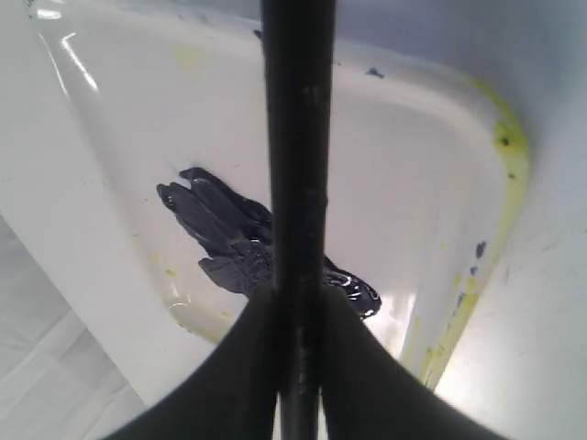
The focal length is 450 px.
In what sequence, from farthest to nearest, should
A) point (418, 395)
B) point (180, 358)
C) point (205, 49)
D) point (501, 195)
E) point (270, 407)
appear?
point (180, 358) → point (205, 49) → point (501, 195) → point (270, 407) → point (418, 395)

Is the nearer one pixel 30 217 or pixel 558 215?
pixel 558 215

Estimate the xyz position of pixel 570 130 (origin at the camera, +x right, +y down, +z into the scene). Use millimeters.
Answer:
(67, -17, 110)

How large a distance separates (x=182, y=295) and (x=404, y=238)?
0.213 meters

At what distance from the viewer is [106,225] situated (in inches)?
13.14

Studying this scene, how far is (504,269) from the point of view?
0.150 m

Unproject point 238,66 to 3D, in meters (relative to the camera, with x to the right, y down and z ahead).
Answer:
(-0.018, -0.045, 0.153)

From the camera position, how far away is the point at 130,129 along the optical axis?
0.221 m

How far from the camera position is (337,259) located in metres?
0.195

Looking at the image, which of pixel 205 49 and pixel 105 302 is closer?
pixel 205 49

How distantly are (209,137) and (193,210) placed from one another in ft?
0.191

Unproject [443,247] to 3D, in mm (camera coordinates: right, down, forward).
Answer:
(51, 16, 153)

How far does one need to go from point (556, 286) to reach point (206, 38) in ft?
0.451

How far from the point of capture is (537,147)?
0.116m

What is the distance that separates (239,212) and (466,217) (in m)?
0.106

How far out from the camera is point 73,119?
0.825 ft

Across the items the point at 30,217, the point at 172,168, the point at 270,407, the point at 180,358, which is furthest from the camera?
the point at 180,358

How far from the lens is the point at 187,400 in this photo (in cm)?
7.0

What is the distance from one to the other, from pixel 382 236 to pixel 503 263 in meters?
0.041

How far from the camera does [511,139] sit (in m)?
0.106

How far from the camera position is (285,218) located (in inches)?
3.74

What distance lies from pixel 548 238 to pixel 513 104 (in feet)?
0.148

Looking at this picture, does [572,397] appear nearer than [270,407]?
No
